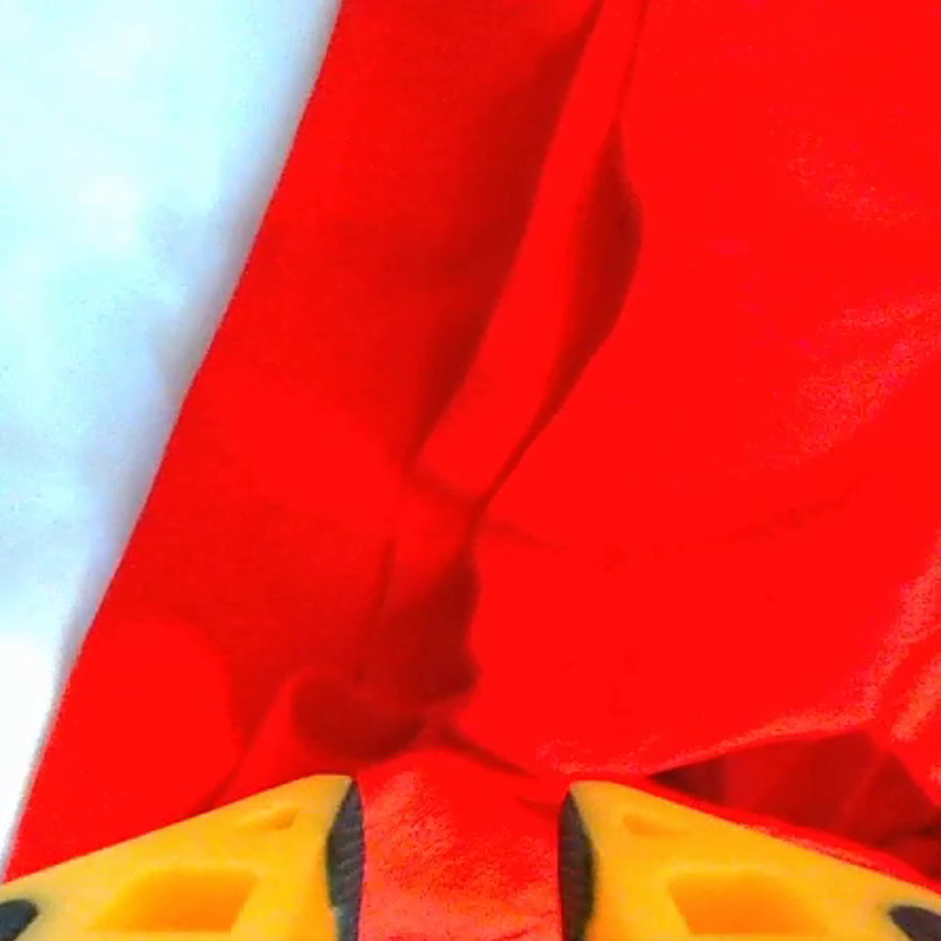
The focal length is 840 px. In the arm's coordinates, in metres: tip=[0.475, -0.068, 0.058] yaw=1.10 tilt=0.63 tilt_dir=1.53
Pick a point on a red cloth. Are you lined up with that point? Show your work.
Red cloth: at (744, 382)
Going straight down, the gripper lands at: (322, 701)
Error right in the image ≈ 0.061 m
Error up in the image ≈ 0.047 m
Image right, in the arm's axes = (cos(yaw), sin(yaw)) = (cos(1.10), sin(1.10)) = (0.454, 0.891)
Image up, in the arm's axes = (-sin(yaw), cos(yaw)) = (-0.891, 0.454)
Move = error right * image right + error up * image up = 0.061 * (0.454, 0.891) + 0.047 * (-0.891, 0.454) = (-0.014, 0.076) m
Goal = tip + move = (0.475, -0.068) + (-0.014, 0.076) = (0.461, 0.008) m
Length of the move = sqrt((-0.014)^2 + 0.076^2) = 0.077 m
Lined up (within 0.02 m)? 0.077 >= 0.02, so no
